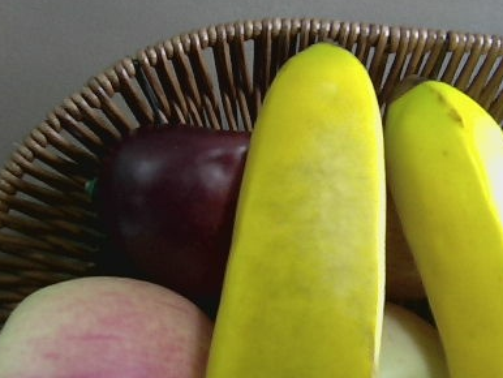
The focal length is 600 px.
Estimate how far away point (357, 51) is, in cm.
21.1
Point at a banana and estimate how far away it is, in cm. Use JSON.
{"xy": [293, 355], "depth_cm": 13.4}
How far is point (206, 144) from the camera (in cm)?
18.7
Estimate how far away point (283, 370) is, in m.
0.133
